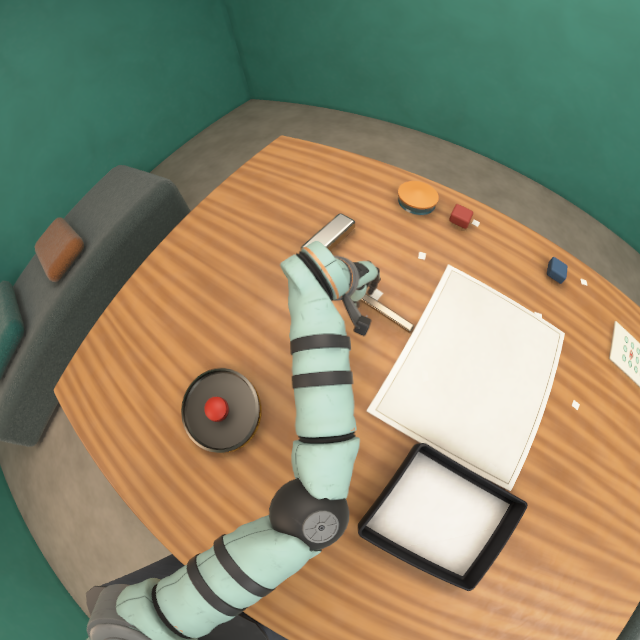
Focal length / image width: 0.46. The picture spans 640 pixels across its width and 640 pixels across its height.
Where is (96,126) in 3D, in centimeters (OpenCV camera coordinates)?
(-177.1, -153.4, 150.2)

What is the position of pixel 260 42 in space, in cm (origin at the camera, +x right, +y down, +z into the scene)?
(-56.7, -264.5, 189.1)

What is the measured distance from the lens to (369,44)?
1.536 meters

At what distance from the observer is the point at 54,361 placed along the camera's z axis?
3.901 feet

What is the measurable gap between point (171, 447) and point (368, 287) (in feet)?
1.682

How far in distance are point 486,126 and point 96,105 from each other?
300.0 centimetres

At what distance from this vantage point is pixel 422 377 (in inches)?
19.90

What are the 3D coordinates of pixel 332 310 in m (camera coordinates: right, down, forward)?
(0.014, -0.011, 0.330)

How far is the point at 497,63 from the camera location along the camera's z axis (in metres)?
1.158

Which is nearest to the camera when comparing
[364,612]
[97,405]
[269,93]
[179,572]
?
[179,572]

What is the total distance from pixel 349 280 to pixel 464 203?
50.7 cm

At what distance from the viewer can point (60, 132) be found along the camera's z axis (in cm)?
126.5

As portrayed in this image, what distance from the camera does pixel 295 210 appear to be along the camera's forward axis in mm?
710

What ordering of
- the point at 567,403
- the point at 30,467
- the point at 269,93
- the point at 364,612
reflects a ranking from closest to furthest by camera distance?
1. the point at 364,612
2. the point at 567,403
3. the point at 30,467
4. the point at 269,93

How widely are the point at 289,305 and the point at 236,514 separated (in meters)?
0.389

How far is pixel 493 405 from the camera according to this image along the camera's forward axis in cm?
46.6

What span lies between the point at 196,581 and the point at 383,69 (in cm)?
275.3

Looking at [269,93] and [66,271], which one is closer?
[66,271]

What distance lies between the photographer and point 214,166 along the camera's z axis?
81.17 inches

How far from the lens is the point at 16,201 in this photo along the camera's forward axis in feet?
4.008

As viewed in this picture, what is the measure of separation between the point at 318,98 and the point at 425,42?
1.221m

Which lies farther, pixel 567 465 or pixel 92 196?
pixel 92 196

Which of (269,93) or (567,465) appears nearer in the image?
(567,465)
